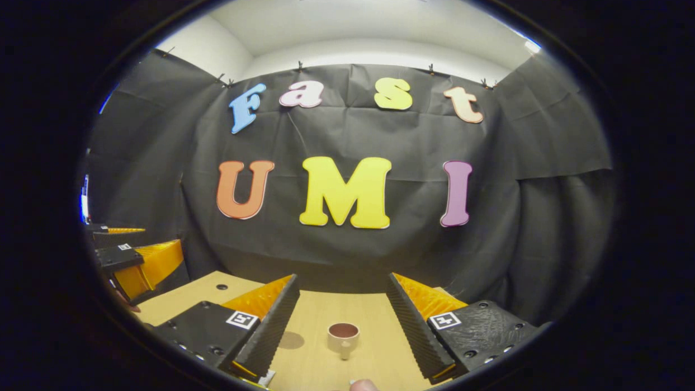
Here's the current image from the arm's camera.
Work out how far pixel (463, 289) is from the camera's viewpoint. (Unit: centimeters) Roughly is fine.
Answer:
62 cm.
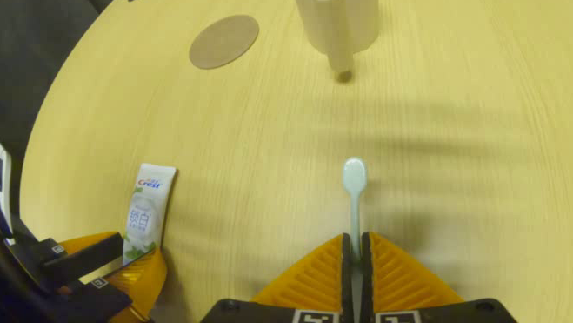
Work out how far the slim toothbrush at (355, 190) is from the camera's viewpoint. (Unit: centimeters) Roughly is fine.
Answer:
16 cm.
